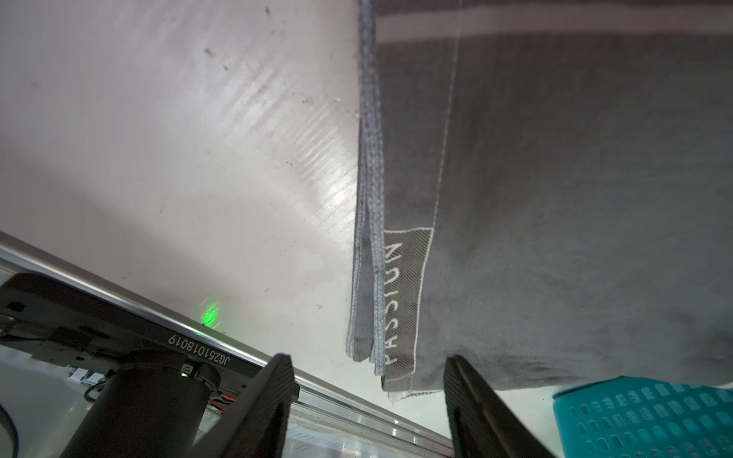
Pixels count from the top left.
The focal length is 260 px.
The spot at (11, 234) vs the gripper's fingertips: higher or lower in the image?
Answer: The spot at (11, 234) is higher in the image.
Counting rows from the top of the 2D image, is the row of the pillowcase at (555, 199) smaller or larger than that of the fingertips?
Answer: The row number is smaller for the pillowcase at (555, 199).
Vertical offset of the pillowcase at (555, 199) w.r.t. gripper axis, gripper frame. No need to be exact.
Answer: 0.05 m up.
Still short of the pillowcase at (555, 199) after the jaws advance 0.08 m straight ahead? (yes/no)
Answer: no
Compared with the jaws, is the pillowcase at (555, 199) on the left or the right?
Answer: Right, I think.
